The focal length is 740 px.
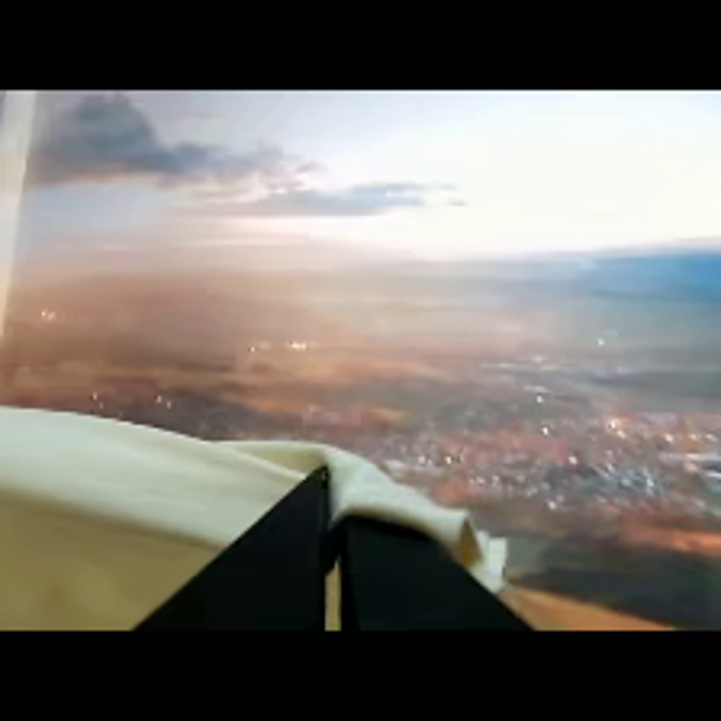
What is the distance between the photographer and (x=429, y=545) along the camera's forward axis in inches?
4.94

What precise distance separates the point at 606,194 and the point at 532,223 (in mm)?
43

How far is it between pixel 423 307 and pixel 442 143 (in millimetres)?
107

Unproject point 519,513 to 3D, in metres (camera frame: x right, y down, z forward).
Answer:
(0.114, 0.063, 0.409)

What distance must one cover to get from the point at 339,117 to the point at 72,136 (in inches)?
8.71

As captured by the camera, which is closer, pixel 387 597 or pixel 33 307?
pixel 387 597

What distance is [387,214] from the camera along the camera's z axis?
0.472 meters

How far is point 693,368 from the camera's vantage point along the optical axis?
39.7 cm

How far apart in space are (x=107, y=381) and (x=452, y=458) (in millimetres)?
248

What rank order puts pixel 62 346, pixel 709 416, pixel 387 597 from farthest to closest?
pixel 62 346 → pixel 709 416 → pixel 387 597

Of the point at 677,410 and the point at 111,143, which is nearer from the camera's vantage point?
the point at 677,410

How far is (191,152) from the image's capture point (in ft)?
1.746

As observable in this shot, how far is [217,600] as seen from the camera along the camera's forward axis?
0.345 feet

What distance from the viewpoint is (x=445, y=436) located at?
1.417ft

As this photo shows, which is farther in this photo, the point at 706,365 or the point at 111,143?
the point at 111,143

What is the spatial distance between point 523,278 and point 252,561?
0.360 m

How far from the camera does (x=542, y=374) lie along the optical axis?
421mm

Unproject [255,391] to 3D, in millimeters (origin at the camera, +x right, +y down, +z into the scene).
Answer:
(-37, -6, 479)

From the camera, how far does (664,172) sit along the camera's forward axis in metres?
0.419

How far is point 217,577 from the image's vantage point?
0.112m

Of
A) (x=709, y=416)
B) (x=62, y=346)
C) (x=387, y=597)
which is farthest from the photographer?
(x=62, y=346)

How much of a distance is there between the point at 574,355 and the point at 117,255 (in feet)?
1.065

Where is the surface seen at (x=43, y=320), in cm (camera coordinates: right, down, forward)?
(-20.1, -6.0, 55.0)
